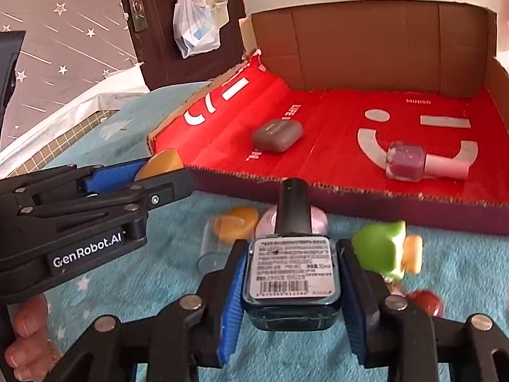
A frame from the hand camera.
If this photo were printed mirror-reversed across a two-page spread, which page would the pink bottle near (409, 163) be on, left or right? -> Left
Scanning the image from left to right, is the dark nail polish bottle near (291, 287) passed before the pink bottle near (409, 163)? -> Yes
